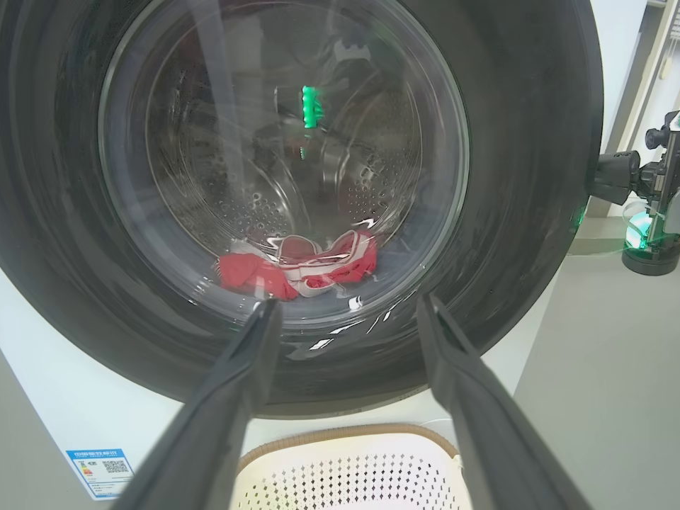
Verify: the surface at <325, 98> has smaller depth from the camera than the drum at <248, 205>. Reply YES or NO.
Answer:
YES
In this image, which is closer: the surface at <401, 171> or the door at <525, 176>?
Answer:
the door at <525, 176>
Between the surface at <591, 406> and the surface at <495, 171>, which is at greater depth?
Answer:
the surface at <591, 406>
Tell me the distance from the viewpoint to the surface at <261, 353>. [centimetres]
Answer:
8.5 cm
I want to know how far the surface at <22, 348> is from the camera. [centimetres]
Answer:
35.5 cm
